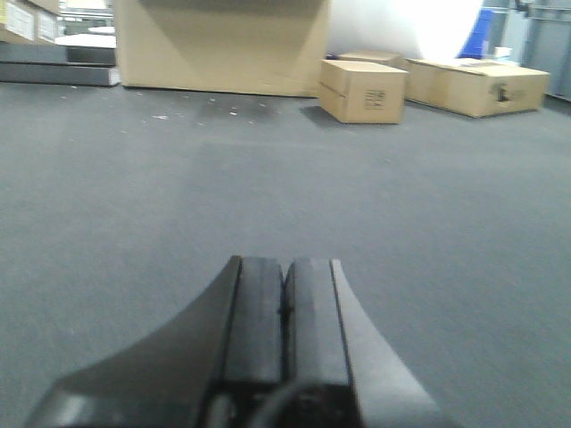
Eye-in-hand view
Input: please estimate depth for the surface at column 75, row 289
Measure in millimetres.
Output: 308 millimetres, roughly.
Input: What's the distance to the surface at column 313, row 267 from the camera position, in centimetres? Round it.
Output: Estimated at 11 centimetres.
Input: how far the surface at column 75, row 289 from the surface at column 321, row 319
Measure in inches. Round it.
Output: Around 10 inches, point to point.
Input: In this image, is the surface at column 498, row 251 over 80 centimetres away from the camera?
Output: No
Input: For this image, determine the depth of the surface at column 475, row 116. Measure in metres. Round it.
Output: I'd estimate 0.90 metres.
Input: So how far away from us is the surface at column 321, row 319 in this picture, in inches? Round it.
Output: I'd estimate 4 inches.
